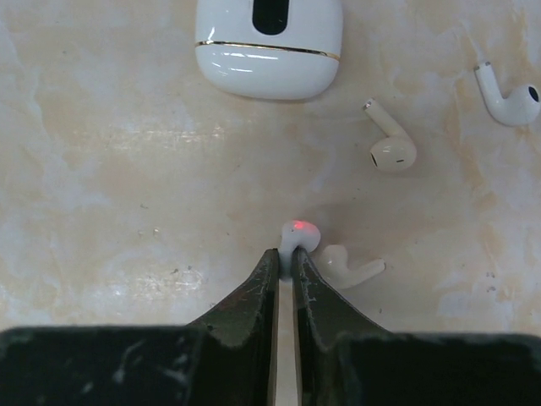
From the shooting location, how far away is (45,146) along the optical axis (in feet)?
0.506

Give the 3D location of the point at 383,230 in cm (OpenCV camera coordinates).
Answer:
(5.1, 1.2, 16.0)

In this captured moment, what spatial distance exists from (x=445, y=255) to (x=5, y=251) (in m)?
0.192

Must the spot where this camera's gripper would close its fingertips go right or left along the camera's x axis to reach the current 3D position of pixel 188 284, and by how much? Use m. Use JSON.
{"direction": "left", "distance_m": 0.043}

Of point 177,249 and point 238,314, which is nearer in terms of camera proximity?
point 238,314

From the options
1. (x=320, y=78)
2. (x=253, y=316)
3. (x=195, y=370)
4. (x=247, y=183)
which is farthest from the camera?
(x=247, y=183)

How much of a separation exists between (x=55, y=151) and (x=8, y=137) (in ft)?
0.061

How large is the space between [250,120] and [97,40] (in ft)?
0.220

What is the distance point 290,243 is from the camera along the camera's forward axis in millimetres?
142

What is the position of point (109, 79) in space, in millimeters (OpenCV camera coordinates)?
(-64, -49, 150)

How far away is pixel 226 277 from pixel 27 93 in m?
0.109

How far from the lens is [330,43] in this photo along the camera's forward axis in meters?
0.129

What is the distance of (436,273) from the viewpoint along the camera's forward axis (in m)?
0.163

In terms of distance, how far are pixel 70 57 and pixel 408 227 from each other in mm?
157

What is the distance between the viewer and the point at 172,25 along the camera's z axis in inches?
5.81

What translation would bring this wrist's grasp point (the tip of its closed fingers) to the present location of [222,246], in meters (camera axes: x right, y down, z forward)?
(-0.027, -0.003, 0.012)

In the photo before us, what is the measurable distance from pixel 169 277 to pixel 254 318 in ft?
0.303

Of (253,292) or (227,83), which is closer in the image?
(253,292)

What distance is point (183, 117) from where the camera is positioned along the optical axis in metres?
0.153

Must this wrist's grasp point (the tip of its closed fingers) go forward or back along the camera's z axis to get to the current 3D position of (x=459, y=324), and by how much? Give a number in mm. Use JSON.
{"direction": "forward", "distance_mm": 19}

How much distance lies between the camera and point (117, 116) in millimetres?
153

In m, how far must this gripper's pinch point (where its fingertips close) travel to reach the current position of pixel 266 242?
0.015

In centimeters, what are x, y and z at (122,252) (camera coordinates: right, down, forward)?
(-6.3, 2.1, 16.1)

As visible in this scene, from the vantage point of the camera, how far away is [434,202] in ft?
0.520

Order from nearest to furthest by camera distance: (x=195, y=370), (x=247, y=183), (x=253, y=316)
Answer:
(x=195, y=370), (x=253, y=316), (x=247, y=183)

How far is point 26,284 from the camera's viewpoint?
0.163m

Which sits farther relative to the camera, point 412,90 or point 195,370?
point 412,90
